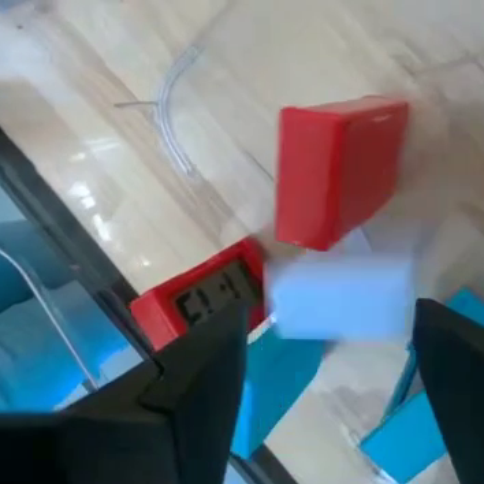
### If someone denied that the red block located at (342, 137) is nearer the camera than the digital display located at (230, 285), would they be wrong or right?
Wrong.

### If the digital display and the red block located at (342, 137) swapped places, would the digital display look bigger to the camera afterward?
Yes.

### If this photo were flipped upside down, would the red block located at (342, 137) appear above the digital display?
No.

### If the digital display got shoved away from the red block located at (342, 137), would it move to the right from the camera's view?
No.

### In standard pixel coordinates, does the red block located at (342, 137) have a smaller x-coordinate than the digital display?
No.

